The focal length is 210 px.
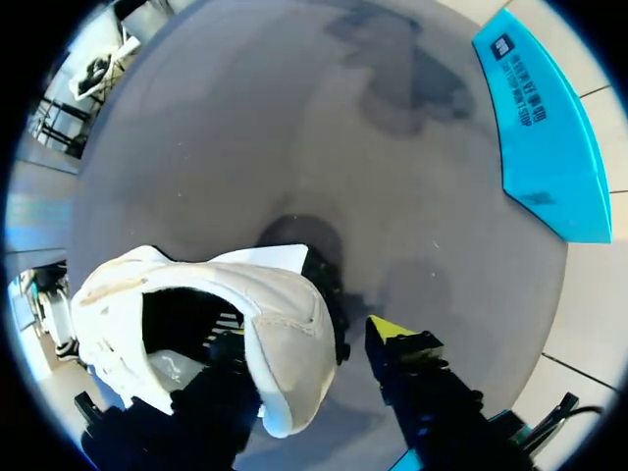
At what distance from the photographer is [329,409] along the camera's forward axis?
6.62 inches

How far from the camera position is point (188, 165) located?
0.15m

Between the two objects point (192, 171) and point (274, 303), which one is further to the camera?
point (192, 171)

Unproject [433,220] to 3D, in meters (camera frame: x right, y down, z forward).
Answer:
(0.097, -0.019, 0.172)

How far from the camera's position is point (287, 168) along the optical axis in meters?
0.16

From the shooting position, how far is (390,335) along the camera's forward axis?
3.26 inches

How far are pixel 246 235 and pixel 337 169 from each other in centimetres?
9.1

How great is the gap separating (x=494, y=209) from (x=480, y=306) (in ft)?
0.37

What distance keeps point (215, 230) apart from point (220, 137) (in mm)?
85

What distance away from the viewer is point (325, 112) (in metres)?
0.16

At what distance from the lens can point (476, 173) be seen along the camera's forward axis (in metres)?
0.18

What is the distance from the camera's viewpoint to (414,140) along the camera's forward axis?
16.9 centimetres

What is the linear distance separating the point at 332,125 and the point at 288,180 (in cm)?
6.4

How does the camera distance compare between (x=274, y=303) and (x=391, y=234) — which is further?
(x=391, y=234)

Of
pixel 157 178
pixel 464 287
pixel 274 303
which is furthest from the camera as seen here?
pixel 464 287

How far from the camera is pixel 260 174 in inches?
6.19

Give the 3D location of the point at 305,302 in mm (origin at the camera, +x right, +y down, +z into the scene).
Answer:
(-10, 28, 91)
